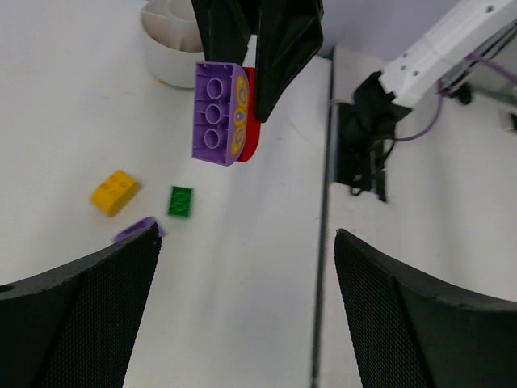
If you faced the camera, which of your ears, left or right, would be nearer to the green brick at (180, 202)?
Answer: right
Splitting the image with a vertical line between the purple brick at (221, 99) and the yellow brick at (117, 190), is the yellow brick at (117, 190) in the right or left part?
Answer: left
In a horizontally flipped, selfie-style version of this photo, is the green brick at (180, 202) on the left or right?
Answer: right
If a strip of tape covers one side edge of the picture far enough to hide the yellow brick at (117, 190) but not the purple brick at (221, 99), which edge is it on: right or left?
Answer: left
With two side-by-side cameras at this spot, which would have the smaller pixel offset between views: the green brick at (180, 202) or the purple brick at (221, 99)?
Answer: the green brick
